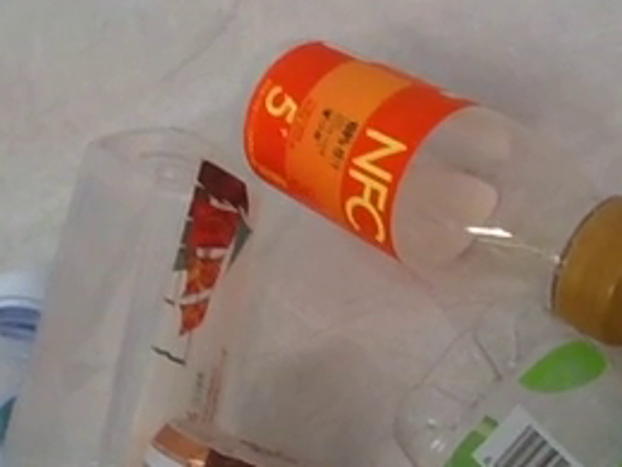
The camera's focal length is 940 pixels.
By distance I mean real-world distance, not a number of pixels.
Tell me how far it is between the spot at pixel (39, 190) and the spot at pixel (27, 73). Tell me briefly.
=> Somewhere around 10.0 cm.
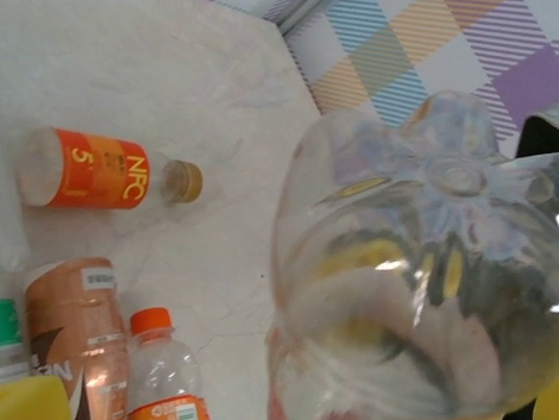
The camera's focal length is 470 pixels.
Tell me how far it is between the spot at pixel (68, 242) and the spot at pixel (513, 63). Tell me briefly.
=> Somewhere around 62.6 cm.
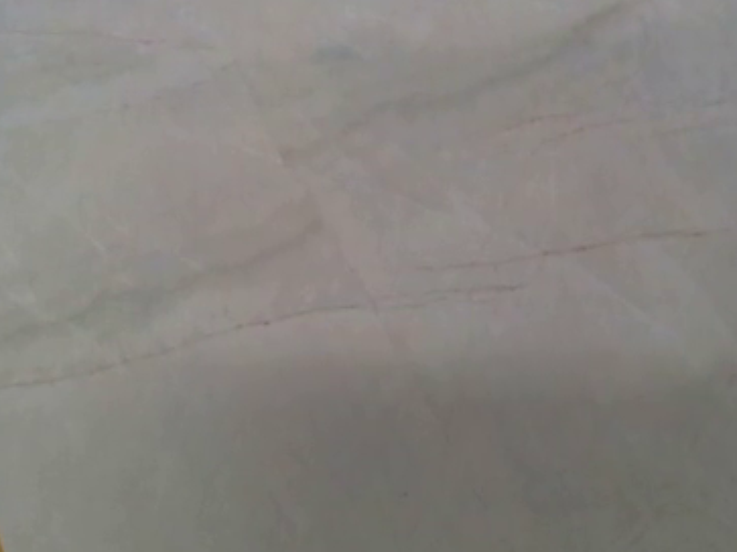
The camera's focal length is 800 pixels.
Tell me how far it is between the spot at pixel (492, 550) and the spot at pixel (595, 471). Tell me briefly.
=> Somewhere around 2.3 cm.
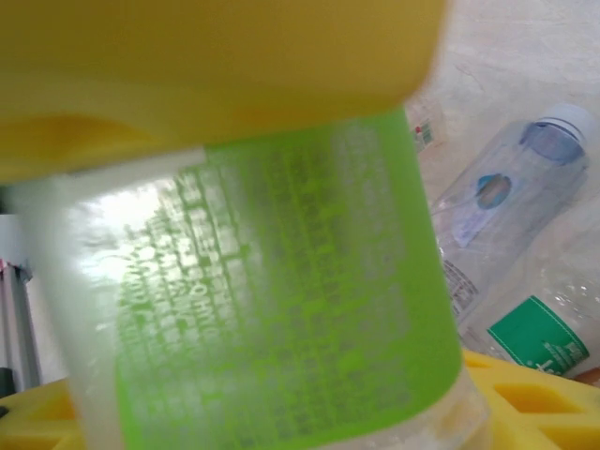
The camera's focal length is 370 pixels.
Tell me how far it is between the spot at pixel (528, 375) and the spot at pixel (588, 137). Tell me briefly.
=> Somewhere around 20.2 cm.
